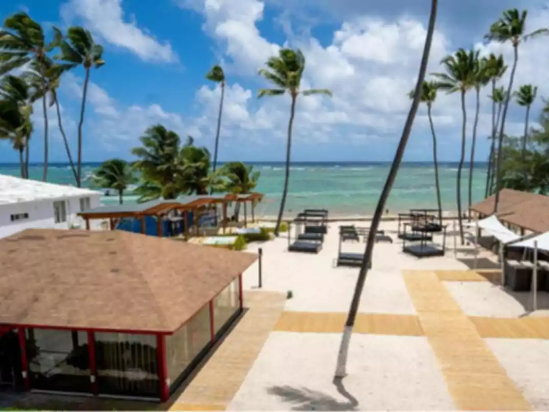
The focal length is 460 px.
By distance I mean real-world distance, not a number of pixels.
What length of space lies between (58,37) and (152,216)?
17884 mm

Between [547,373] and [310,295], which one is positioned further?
[310,295]

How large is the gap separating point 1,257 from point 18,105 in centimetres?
2947

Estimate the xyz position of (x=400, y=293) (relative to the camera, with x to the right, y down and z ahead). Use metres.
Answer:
(4.44, 3.10, 16.03)

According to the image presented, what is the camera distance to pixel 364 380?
9.59 m

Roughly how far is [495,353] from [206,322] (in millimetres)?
7022

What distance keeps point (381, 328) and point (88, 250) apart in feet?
26.1

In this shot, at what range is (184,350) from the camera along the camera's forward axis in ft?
32.8

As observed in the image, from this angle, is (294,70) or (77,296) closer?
(77,296)

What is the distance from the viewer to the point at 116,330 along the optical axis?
8.49 metres

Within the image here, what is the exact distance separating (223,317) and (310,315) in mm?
2726

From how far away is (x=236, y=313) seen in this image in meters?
13.7

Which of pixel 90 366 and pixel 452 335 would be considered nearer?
pixel 90 366

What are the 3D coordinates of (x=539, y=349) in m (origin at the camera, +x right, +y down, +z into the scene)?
(6.48, 3.50, 11.03)

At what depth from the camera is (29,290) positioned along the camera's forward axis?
31.9ft

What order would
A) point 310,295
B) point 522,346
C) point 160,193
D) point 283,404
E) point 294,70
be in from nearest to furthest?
1. point 283,404
2. point 522,346
3. point 310,295
4. point 294,70
5. point 160,193

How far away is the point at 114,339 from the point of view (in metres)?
9.00

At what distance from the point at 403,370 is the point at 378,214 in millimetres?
3473

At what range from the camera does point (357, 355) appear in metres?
10.9

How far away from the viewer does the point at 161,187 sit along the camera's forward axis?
114 ft

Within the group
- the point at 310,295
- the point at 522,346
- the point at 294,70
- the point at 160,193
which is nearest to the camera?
the point at 522,346

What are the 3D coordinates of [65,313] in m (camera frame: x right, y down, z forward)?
(-4.06, 2.08, 8.92)

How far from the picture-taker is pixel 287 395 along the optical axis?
897 centimetres
